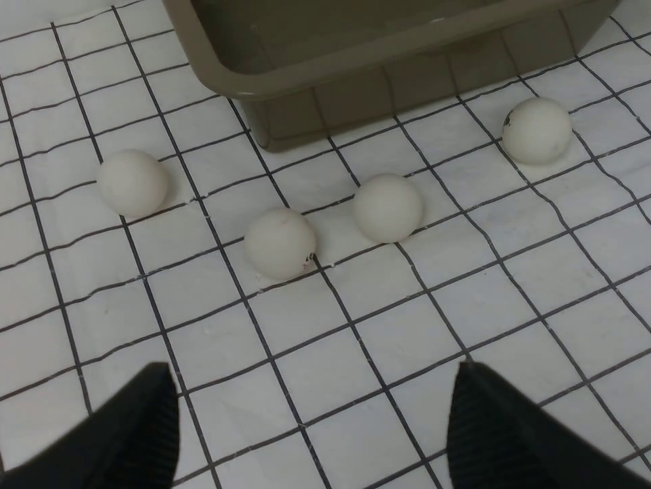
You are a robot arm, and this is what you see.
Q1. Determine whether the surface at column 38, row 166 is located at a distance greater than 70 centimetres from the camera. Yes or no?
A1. No.

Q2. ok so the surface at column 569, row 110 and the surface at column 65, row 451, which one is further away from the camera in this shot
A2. The surface at column 569, row 110.

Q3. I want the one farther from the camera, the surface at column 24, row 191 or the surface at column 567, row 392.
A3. The surface at column 24, row 191.

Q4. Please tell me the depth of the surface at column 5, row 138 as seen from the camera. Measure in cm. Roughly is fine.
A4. Roughly 41 centimetres.

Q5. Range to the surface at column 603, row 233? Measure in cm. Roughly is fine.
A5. Roughly 37 centimetres.

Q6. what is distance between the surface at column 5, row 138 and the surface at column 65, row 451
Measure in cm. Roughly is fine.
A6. Roughly 39 centimetres.

